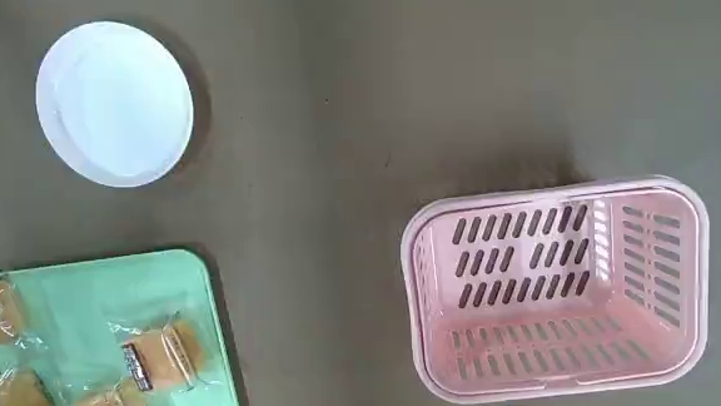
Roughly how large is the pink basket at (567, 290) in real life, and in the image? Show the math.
Real span ≈ 27.4 cm
Edges: (409, 306), (706, 275)
Span in the image = √((706 − 409)² + (306 − 275)²) = 299 px
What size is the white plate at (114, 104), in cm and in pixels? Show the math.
Real span ≈ 18.6 cm
Edges: (54, 44), (174, 164)
Span in the image = √((174 − 54)² + (164 − 44)²) = 170 px
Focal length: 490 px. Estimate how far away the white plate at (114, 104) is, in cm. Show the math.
Depth = focal length × real span ÷ span in the image = 490 × 18.6 ÷ 170 = 53.6 cm
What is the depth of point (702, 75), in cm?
53.9
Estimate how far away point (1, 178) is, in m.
0.598
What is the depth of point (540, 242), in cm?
58.6
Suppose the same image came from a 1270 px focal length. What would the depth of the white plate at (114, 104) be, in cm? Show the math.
Depth = focal length × real span ÷ span in the image = 1270 × 18.6 ÷ 170 = 139.0 cm
